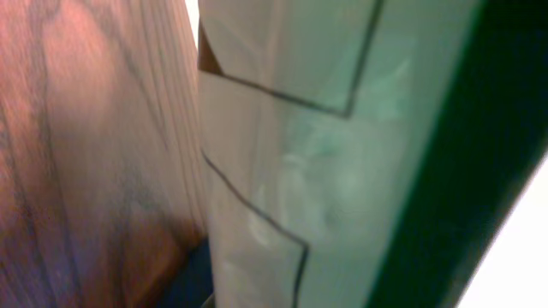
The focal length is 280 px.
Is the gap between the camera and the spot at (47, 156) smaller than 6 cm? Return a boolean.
false

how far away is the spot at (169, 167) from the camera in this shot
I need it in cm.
19.7 cm

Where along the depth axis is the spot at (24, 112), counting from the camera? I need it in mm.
118 mm

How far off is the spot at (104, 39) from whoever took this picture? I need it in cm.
15.7 cm

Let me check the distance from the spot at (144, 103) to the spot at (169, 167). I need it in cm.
4.7 cm

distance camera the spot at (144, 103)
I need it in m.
0.181 m

